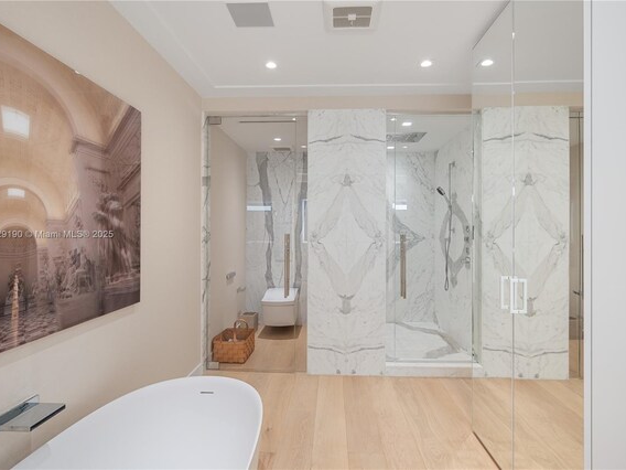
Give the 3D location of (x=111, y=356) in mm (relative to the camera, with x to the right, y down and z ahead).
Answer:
(-1106, 672, 1838)

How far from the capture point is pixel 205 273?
10.7 feet

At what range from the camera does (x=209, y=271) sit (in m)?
3.30

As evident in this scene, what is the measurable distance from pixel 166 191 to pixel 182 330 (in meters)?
1.15

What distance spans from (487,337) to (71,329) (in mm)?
2253

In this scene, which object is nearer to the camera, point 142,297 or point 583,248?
point 583,248

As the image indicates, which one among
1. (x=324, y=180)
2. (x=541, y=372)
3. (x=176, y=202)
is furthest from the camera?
(x=324, y=180)

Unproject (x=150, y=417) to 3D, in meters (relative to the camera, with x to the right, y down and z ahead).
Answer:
(-0.82, 0.92, 1.68)

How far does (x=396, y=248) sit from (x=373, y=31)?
1.93m

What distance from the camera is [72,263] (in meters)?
1.54

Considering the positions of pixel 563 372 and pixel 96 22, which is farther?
pixel 96 22

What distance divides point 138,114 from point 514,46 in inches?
85.6

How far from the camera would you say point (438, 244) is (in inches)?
136

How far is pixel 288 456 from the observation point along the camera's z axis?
1.98m

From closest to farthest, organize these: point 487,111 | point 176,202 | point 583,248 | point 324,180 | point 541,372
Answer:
1. point 583,248
2. point 541,372
3. point 487,111
4. point 176,202
5. point 324,180

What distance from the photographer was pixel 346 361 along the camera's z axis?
10.2 ft

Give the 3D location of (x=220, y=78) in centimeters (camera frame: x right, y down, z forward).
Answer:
(-79, -135, 284)

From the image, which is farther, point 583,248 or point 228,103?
point 228,103

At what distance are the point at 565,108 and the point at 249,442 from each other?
2031 mm

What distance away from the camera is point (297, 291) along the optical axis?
128 inches

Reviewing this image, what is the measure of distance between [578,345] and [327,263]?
212 cm

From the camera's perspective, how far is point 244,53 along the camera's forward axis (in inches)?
95.5

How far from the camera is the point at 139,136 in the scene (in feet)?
6.71
